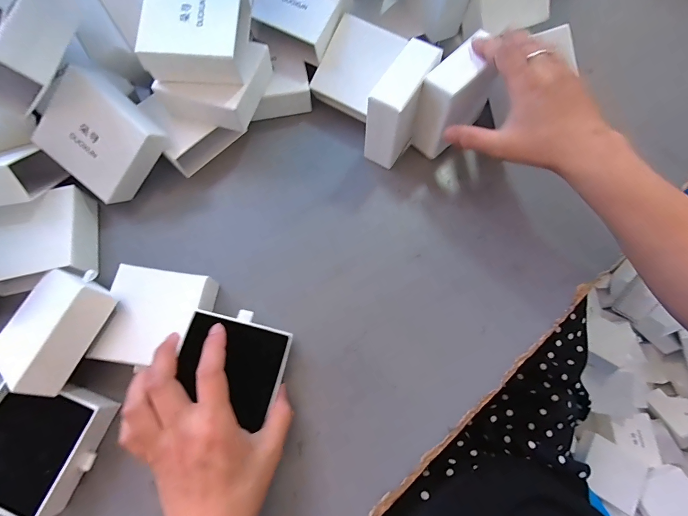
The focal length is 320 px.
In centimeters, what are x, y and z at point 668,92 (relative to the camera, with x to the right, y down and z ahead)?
(66.0, -33.5, 65.5)

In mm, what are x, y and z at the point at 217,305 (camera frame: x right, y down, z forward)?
(-130, 48, 330)

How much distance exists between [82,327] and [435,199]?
0.366 m

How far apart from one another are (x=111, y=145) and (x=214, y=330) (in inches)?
8.50

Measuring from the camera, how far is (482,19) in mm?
358

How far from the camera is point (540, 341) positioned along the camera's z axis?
323 millimetres

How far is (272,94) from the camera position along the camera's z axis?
1.225 ft

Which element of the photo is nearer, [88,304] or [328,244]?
[88,304]

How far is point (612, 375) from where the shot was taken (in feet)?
2.019

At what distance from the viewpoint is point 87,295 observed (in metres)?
0.265

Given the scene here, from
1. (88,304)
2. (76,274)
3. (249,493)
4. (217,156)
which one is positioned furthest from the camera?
(217,156)

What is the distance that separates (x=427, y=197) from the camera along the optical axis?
14.92 inches

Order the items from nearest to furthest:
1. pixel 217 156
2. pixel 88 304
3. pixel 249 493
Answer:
pixel 249 493
pixel 88 304
pixel 217 156

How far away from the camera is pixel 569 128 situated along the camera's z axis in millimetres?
269

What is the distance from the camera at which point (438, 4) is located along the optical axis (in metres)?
0.361

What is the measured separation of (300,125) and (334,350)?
278mm

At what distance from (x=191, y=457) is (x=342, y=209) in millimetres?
266

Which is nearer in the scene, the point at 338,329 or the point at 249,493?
the point at 249,493

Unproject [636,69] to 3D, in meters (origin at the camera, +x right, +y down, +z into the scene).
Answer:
(0.620, -0.400, 0.684)

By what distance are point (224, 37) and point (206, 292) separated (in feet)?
0.780

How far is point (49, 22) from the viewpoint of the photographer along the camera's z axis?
10.66 inches

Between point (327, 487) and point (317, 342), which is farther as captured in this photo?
point (317, 342)

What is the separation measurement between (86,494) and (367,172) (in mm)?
408
